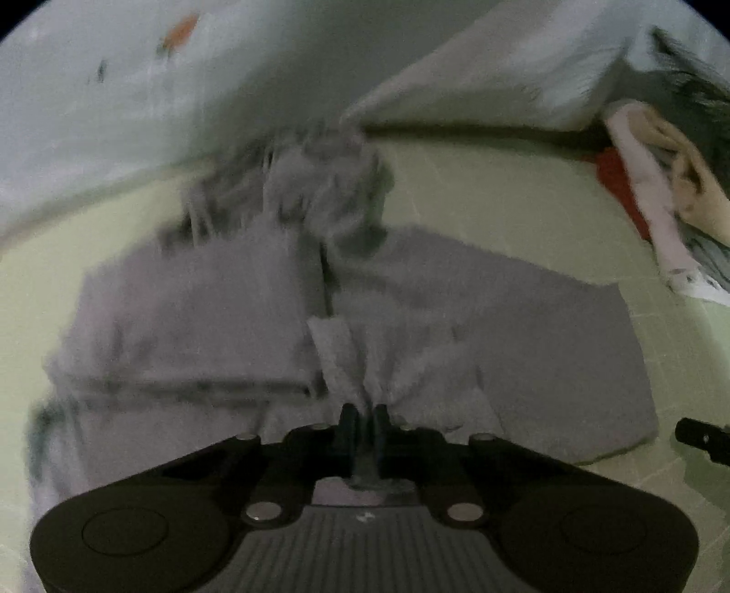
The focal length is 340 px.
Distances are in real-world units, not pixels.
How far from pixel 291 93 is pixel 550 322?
15.74 inches

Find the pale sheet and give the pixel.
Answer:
[114, 91]

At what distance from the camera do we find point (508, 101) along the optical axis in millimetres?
367

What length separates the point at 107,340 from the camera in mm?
216

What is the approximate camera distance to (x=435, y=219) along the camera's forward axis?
0.306m

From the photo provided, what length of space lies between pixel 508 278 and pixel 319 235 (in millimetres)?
155

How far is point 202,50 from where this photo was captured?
11.22 inches

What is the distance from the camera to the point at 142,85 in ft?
0.979

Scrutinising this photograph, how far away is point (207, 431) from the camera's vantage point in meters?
0.180

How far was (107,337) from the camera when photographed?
0.715 ft

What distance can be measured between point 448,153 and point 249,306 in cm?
32.6

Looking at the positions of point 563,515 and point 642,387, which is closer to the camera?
point 563,515

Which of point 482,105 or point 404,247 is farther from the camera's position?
point 482,105

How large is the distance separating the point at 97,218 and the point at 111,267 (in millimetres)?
178

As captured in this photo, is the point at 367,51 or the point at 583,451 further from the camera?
the point at 367,51

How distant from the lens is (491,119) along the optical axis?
0.403 meters

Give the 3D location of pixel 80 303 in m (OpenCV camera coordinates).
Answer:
(-0.298, -0.009, 0.258)

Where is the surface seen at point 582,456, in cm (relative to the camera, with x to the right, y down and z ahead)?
(13.6, 9.0, 16.4)
